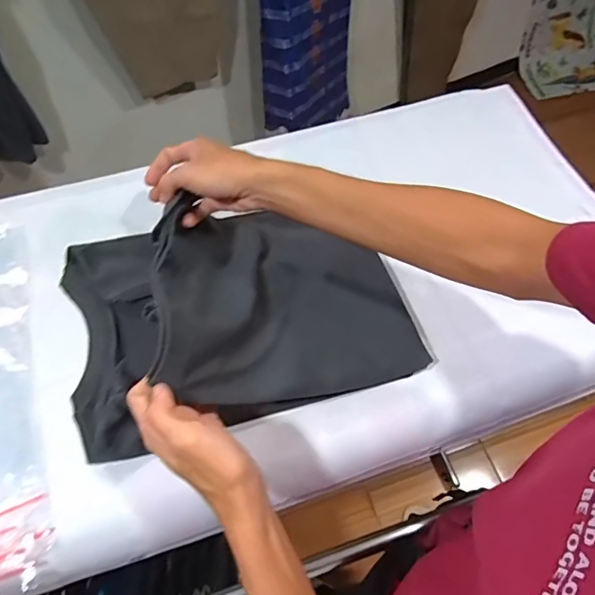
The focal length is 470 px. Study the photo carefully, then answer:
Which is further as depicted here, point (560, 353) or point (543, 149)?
point (543, 149)

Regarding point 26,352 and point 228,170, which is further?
point 26,352

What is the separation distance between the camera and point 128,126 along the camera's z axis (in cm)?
162.3

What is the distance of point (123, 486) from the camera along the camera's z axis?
45.4 cm

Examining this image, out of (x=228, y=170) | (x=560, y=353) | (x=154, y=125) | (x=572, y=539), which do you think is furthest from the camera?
(x=154, y=125)

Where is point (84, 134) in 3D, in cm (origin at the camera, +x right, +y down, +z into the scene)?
(-71.2, -54.4, 156.1)

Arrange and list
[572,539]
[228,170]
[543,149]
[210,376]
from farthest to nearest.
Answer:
[543,149], [228,170], [210,376], [572,539]

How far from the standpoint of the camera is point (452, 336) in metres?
0.527

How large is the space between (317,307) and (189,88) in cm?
139.4

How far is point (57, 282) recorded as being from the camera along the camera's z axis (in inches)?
22.13

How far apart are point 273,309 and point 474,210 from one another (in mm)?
220

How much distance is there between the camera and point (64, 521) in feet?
1.437

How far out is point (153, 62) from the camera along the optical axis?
149.5cm

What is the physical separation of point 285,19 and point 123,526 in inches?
52.54

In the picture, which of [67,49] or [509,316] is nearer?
[509,316]

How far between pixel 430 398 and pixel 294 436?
0.489 feet

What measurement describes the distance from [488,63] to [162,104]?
151.1 cm

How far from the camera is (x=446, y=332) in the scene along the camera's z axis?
0.529 meters

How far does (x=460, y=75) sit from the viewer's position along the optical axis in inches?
85.68

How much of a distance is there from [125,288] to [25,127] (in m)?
1.048

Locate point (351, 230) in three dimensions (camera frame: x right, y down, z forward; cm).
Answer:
(5.3, -6.5, 45.2)

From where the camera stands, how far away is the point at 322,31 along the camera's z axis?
59.06 inches

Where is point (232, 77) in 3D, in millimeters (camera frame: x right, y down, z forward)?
(-227, -771, 1638)
